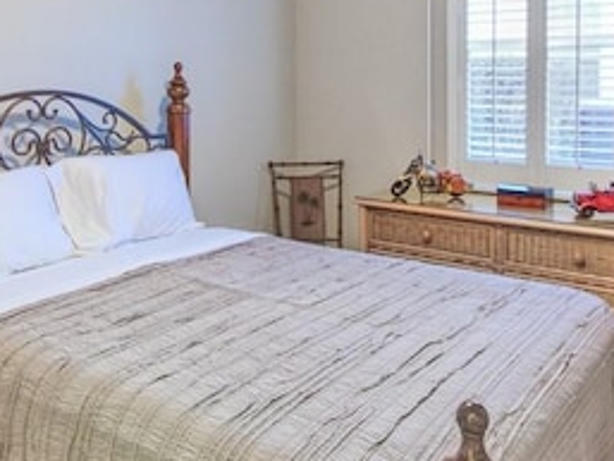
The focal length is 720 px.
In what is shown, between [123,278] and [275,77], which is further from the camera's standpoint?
[275,77]

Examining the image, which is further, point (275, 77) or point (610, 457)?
point (275, 77)

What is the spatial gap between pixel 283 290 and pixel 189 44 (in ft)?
6.13

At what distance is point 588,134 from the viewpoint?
3.57m

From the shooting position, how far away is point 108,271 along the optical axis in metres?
2.57

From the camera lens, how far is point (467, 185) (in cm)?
388

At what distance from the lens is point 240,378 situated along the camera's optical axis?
68.7 inches

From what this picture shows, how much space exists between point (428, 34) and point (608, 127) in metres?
1.06

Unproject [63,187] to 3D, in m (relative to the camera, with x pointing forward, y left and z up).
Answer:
(2.86, 0.99, 0.18)

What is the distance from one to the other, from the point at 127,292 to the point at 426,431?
118 cm

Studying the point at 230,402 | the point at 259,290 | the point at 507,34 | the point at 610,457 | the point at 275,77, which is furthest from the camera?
the point at 275,77

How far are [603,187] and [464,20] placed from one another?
110 cm

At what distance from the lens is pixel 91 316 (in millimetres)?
2127

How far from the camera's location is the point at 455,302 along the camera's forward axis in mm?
2338

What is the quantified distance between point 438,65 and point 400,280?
71.4 inches

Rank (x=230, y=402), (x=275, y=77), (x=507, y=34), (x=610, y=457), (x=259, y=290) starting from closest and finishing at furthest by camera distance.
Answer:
1. (x=230, y=402)
2. (x=610, y=457)
3. (x=259, y=290)
4. (x=507, y=34)
5. (x=275, y=77)

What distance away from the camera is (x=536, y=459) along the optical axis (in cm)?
159

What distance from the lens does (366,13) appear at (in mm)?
4188

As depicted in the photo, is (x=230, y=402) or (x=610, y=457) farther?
(x=610, y=457)

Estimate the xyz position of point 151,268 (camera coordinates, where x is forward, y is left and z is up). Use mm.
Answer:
(2615, 569, -135)

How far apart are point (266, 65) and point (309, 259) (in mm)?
1833

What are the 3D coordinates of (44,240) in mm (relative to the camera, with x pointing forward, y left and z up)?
(2634, 979, -33)

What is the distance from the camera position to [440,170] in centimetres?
399
